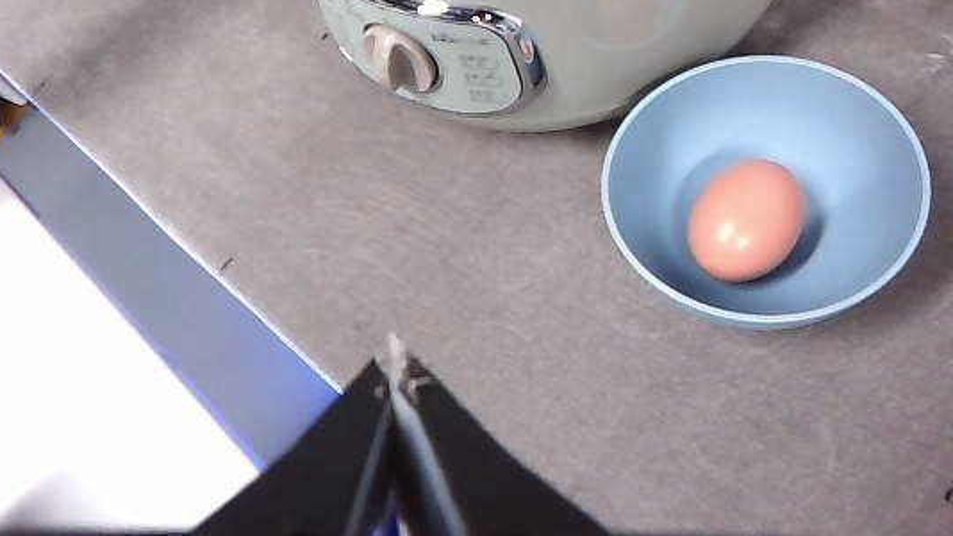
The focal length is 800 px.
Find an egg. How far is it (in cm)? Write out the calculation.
Pixel: (746, 218)
Edges: (718, 277), (774, 164)
Size in the image = √((774 - 718)² + (277 - 164)²) = 126 px
Physical size ≈ 5.5 cm
Distance from the camera = focal length · physical size / size in the image = 800 · 5.5 / 126 = 34.9 cm
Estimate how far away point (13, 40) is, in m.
0.59
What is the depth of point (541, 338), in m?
0.38
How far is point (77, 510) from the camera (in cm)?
42.3
